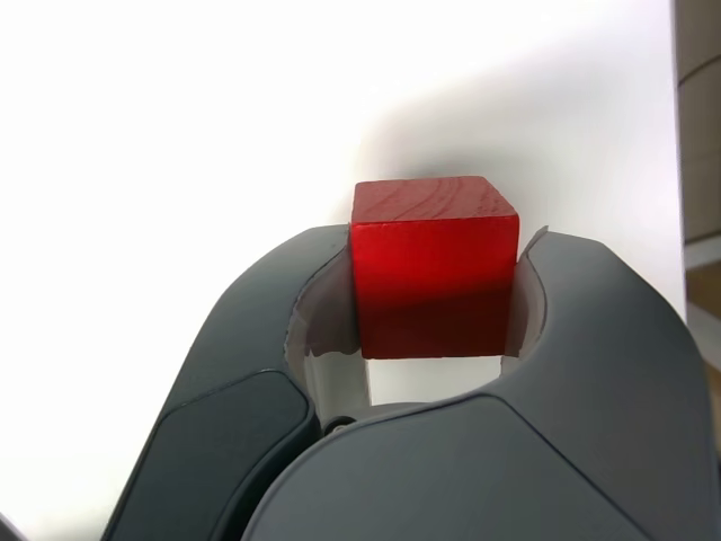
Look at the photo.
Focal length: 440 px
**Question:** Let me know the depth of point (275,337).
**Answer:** I'd estimate 82 millimeters.

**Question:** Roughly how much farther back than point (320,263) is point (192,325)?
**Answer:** 164 millimeters.

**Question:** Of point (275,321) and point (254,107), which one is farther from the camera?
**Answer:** That would be point (254,107).

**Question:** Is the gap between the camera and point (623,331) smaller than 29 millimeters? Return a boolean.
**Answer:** false

